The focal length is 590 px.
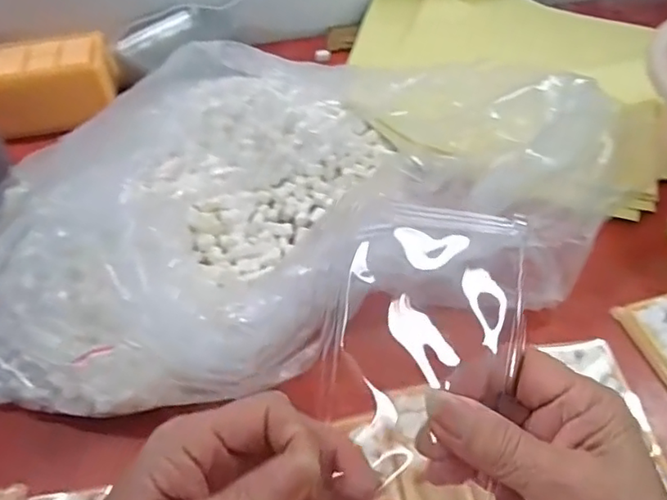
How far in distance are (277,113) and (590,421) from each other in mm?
463

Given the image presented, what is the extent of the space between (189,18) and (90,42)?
0.142m

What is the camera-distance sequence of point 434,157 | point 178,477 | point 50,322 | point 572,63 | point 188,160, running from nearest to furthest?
point 178,477, point 50,322, point 434,157, point 188,160, point 572,63

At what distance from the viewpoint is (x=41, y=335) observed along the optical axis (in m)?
0.444

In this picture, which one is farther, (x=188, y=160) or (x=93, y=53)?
(x=93, y=53)

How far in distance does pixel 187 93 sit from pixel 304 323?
270 mm

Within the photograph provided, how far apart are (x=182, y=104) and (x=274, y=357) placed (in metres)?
0.279

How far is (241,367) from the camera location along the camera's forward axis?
43.6 centimetres

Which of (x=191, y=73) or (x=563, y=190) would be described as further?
(x=191, y=73)

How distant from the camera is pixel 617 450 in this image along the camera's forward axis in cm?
20.8

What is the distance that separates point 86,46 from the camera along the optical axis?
70.3cm

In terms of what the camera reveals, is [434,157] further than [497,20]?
No

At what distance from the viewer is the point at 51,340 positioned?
44.1 cm

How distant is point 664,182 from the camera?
1.906ft

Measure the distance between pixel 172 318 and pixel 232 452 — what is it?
0.201 metres

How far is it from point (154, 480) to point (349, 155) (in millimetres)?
417

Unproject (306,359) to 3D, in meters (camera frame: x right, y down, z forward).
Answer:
(-0.018, 0.081, 0.447)

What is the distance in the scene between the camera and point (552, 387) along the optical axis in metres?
0.230

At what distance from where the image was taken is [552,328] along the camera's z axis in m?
0.481

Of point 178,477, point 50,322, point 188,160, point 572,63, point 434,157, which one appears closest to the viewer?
point 178,477

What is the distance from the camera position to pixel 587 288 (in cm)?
50.7

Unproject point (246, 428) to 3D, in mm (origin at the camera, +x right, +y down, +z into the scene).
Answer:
(-34, 72, 249)

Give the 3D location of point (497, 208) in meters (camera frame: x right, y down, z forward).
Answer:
(0.140, -0.035, 0.482)
